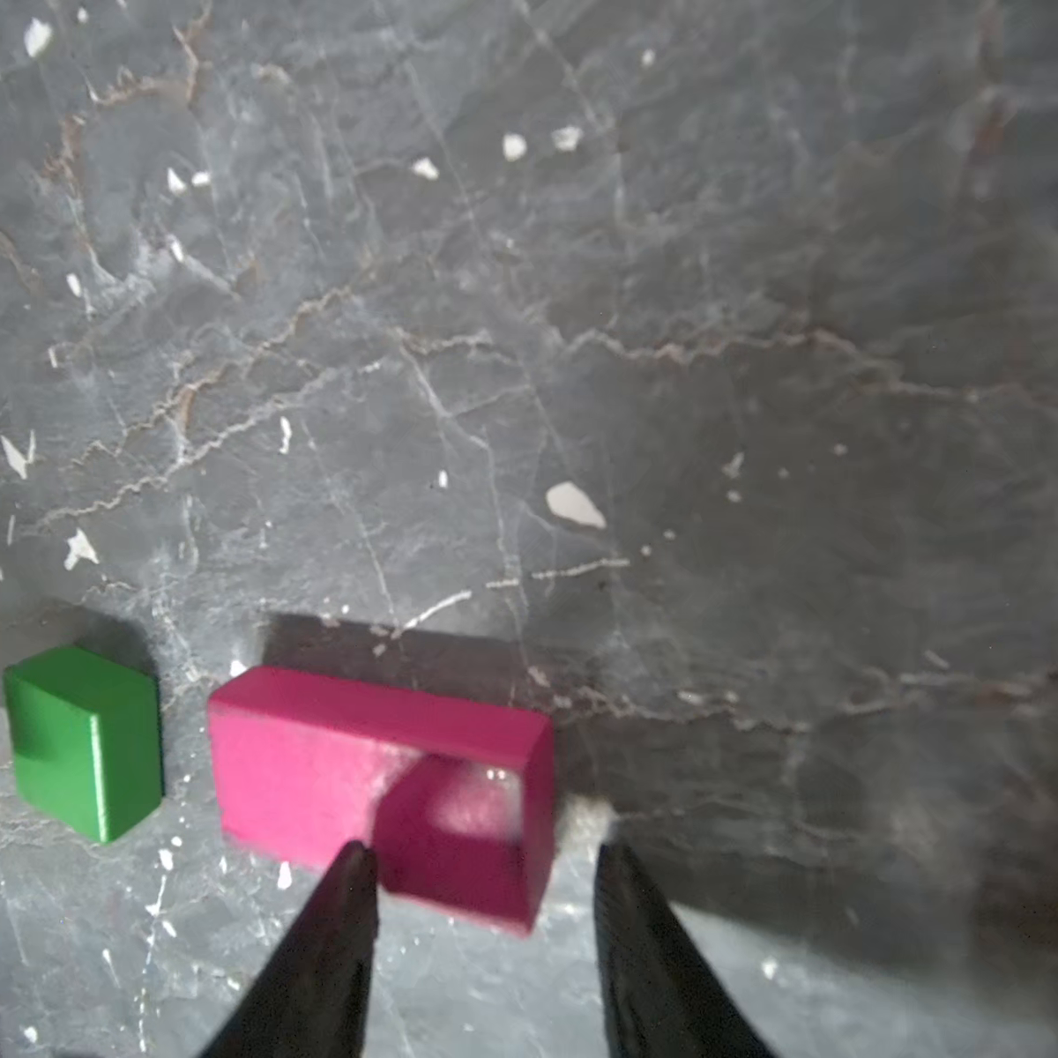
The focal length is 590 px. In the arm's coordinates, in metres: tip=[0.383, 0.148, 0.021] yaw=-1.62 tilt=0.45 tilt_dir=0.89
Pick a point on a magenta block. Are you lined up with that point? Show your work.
Magenta block: at (414, 773)
Where the gripper would land: (501, 868)
Gap right in the image ~ -0.013 m
Gap up in the image ~ 0.016 m
Image right, in the arm's axes = (cos(yaw), sin(yaw)) = (cos(-1.62), sin(-1.62)) = (-0.049, -0.999)
Image up, in the arm's axes = (-sin(yaw), cos(yaw)) = (0.999, -0.049)
Move = gap right * image right + gap up * image up = -0.013 * (-0.049, -0.999) + 0.016 * (0.999, -0.049) = (0.017, 0.012) m
Target = tip + move = (0.383, 0.148) + (0.017, 0.012) = (0.400, 0.160) m
Distance to move = sqrt(0.017**2 + 0.012**2) = 0.021 m
Lined up (within 0.02 m)? 0.021 >= 0.02, so no
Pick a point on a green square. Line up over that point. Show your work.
Green square: at (79, 703)
Where the gripper would land: (501, 868)
Gap right in the image ~ -0.090 m
Gap up in the image ~ 0.013 m
Image right, in the arm's axes = (cos(yaw), sin(yaw)) = (cos(-1.62), sin(-1.62)) = (-0.049, -0.999)
Image up, in the arm's axes = (-sin(yaw), cos(yaw)) = (0.999, -0.049)
Move = gap right * image right + gap up * image up = -0.090 * (-0.049, -0.999) + 0.013 * (0.999, -0.049) = (0.017, 0.089) m
Target = tip + move = (0.383, 0.148) + (0.017, 0.089) = (0.400, 0.237) m
Distance to move = sqrt(0.017**2 + 0.089**2) = 0.091 m
Already lined up (within 0.02 m)? 0.091 >= 0.02, so no
